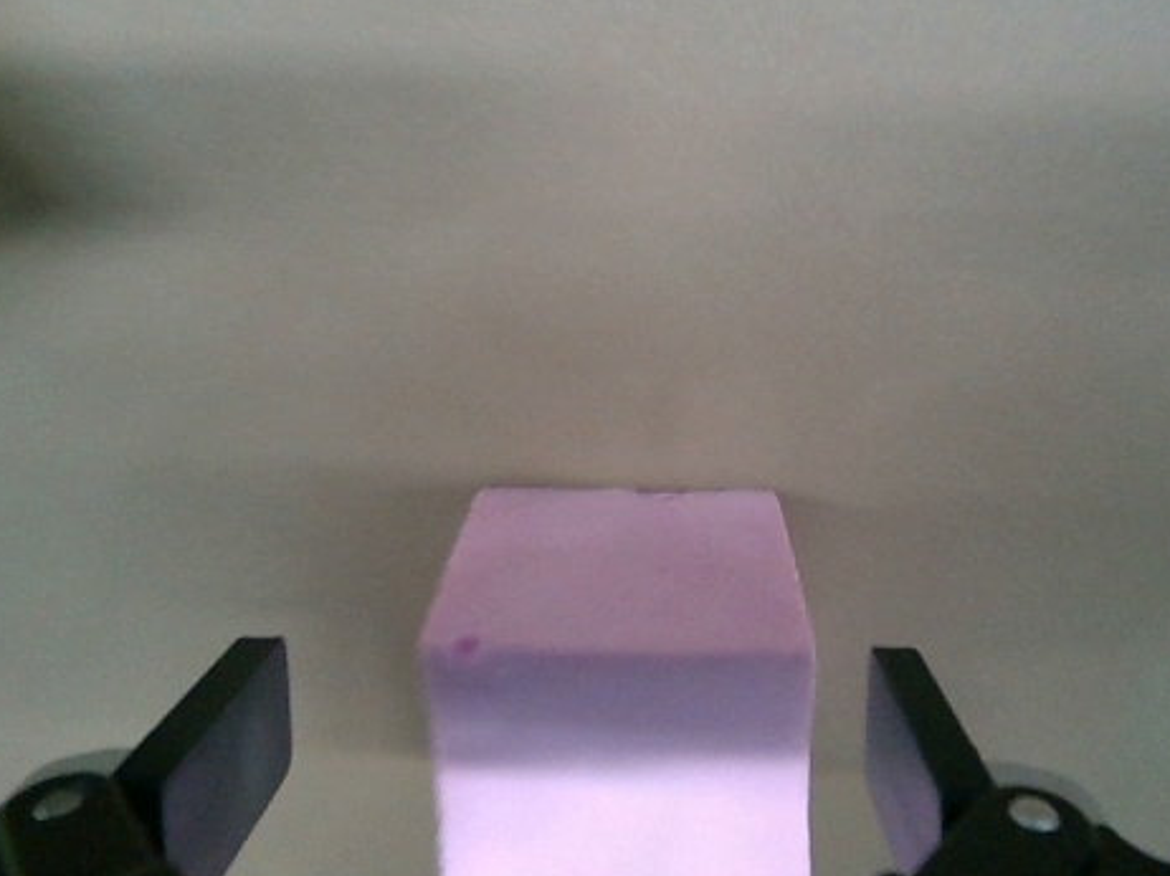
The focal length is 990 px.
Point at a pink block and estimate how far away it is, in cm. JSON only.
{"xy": [619, 636], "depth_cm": 15.5}
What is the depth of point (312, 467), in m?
0.21
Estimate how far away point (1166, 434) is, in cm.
19.9
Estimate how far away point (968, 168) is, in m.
0.18
